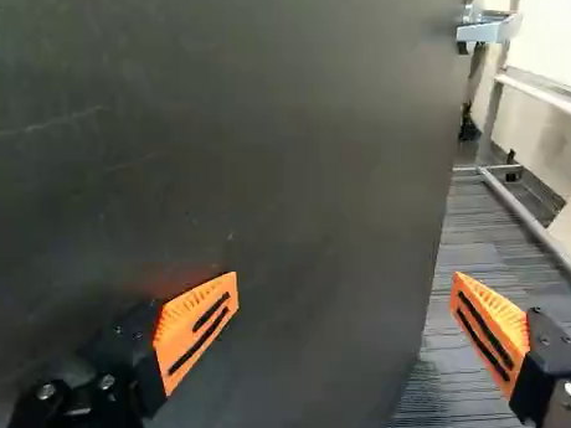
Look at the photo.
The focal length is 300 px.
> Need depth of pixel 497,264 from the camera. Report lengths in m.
1.22
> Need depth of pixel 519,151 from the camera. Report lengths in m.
1.75
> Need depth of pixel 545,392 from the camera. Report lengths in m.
0.09
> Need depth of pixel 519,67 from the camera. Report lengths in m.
1.27
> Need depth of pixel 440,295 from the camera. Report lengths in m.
1.15
